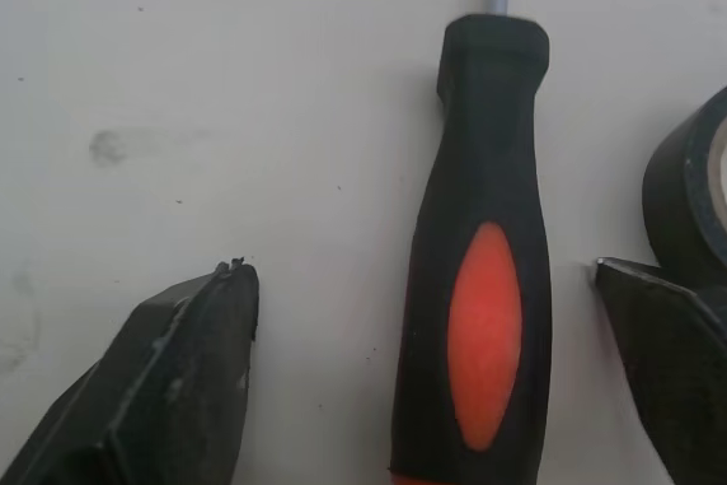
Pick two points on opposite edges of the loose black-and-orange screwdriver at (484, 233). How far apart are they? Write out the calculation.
Real size: about 2.3 cm
Endpoints: (417, 227), (546, 239)
Apparent size = sqrt((546 - 417)^2 + (239 - 227)^2) = 130 px
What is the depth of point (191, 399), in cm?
6.4
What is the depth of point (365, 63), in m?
0.113
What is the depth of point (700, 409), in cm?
6.7
